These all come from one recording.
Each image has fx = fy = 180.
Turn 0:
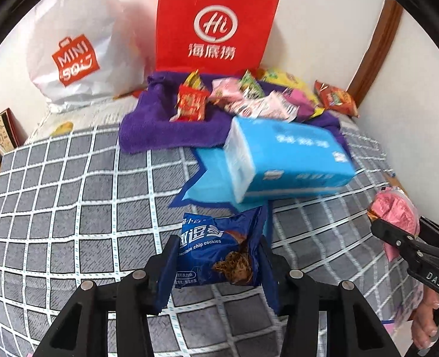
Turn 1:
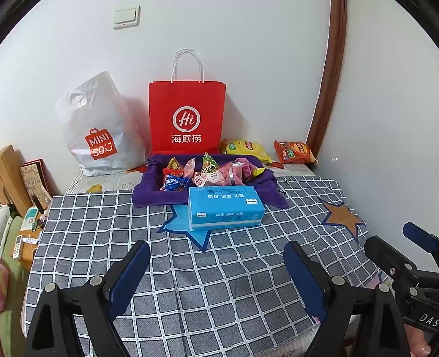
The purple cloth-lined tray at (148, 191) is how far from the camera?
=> Roughly 40.6 centimeters
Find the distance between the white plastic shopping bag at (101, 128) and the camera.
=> Roughly 42.3 centimeters
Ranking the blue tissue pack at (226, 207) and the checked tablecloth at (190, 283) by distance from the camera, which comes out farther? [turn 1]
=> The blue tissue pack
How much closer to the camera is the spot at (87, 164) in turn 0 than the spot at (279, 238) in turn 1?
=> 18.9 centimeters
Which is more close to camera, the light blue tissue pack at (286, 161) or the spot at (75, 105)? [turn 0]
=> The light blue tissue pack at (286, 161)
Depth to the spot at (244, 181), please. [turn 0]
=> Roughly 17.8 centimeters
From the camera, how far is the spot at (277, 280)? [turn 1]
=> Roughly 28.2 centimeters
